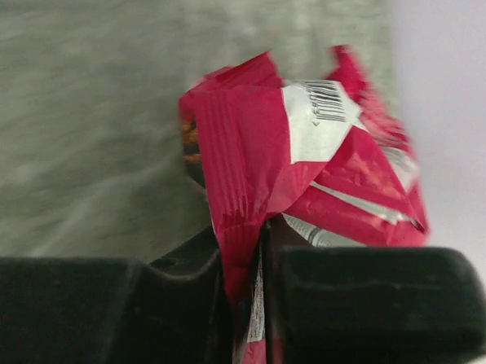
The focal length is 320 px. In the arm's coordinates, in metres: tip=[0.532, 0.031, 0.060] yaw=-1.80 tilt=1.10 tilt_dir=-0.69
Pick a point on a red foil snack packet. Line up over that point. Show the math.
Red foil snack packet: at (302, 153)
Where the gripper would land: (204, 197)
Error right in the picture ≈ -0.005 m (as if seen from straight overhead; perspective puts the point's pixel right of the landing spot)
Error up in the picture ≈ 0.020 m
Picture right, in the arm's axes = (cos(yaw), sin(yaw)) = (cos(-1.80), sin(-1.80)) = (-0.227, -0.974)
Picture up, in the arm's axes = (-sin(yaw), cos(yaw)) = (0.974, -0.227)
Move = error right × picture right + error up × picture up = -0.005 × (-0.227, -0.974) + 0.020 × (0.974, -0.227) = (0.021, 0.000) m
New position = tip + move = (0.532, 0.031) + (0.021, 0.000) = (0.553, 0.031) m
Distance to move = √(0.021² + 0.000²) = 0.021 m
Already lined up (within 0.02 m)? 0.021 ≥ 0.02, so no
